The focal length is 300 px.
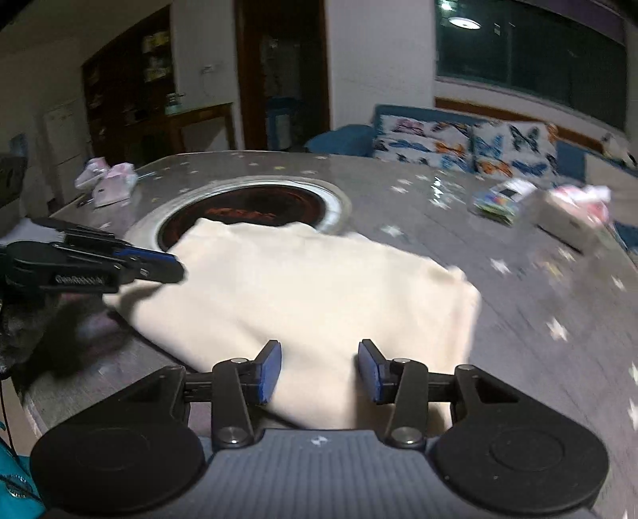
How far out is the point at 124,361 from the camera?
0.603 feet

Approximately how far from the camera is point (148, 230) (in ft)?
1.226

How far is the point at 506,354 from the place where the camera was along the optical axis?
0.572 feet

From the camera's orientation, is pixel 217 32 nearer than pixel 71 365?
No

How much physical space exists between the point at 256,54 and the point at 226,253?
279.3cm

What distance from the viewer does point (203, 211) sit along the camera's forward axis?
1.363 ft

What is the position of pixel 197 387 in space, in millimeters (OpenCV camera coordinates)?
(-37, 34, 80)

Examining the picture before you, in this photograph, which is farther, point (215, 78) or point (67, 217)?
point (215, 78)

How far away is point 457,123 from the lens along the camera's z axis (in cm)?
158.9

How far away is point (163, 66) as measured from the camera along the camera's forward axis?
234.7 centimetres

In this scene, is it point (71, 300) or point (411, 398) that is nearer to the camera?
point (411, 398)

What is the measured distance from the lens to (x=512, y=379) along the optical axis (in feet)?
0.516

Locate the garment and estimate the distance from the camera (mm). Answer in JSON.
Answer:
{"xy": [311, 292], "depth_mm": 210}

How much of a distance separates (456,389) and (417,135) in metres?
1.933

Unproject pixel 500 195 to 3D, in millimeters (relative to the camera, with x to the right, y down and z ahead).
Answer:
(289, -128, 395)

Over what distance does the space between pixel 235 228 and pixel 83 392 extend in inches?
8.64

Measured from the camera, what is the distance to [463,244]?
29.9 centimetres

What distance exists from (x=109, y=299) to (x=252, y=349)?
0.160 m
